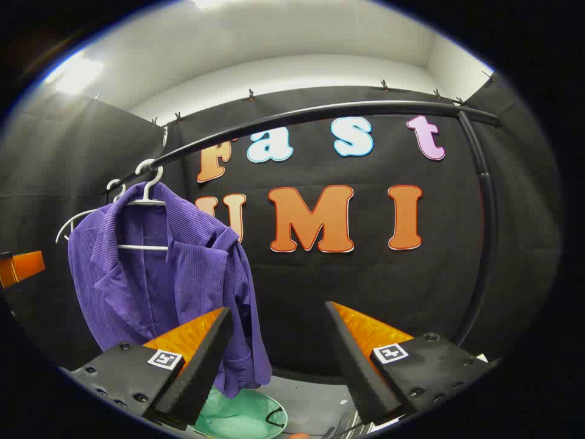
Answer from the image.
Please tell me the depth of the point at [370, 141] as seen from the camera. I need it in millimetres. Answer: approx. 798 millimeters
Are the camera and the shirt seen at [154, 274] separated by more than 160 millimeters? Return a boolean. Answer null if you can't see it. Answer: true
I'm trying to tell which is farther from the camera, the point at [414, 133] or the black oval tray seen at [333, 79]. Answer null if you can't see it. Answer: null
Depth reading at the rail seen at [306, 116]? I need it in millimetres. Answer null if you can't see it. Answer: approx. 179 millimeters
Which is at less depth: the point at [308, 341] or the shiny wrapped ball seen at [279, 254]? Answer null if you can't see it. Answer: null
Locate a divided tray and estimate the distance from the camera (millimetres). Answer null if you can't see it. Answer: null
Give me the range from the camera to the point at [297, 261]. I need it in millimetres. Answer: approx. 873 millimeters
